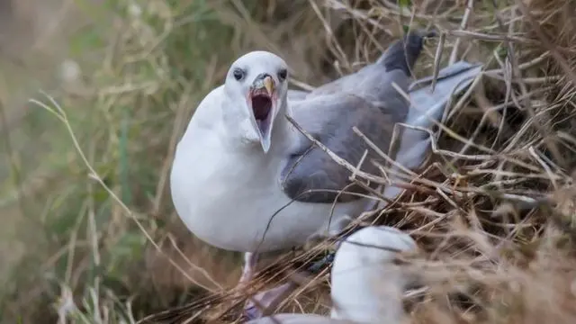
Q: Is the seagull near 281,162 more than 30 centimetres wide, edge to edge?
A: Nope.
